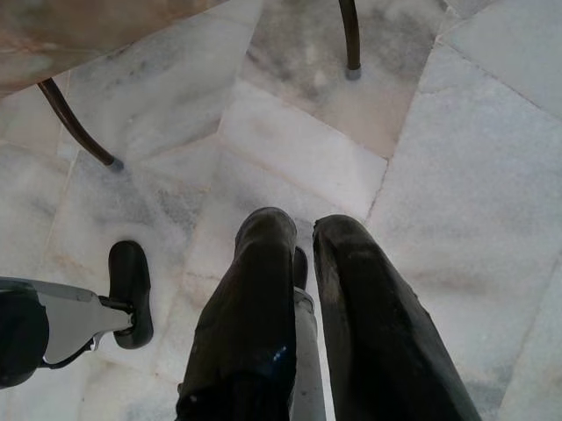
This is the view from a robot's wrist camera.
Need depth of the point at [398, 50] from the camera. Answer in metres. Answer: around 0.630 m
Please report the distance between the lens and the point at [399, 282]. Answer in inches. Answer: around 2.8 in
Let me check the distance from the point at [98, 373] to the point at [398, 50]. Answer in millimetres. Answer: around 812 mm
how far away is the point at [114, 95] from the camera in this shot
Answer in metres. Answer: around 0.670 m
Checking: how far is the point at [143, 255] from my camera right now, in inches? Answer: around 25.9 in
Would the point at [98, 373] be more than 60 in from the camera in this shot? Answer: nope
